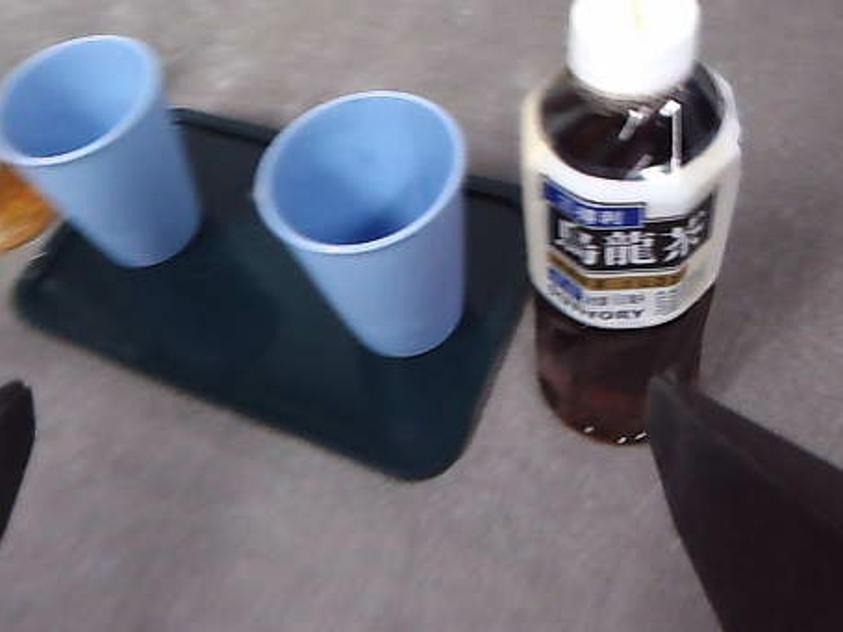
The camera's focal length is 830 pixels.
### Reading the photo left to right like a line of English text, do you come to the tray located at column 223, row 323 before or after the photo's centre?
before

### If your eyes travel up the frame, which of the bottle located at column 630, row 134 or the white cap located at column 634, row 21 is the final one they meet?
the white cap

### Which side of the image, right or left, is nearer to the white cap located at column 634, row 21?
right

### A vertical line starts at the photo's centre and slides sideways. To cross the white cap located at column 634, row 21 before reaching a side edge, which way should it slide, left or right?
right

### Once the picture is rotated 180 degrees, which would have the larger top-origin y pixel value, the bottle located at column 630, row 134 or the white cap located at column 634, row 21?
the white cap

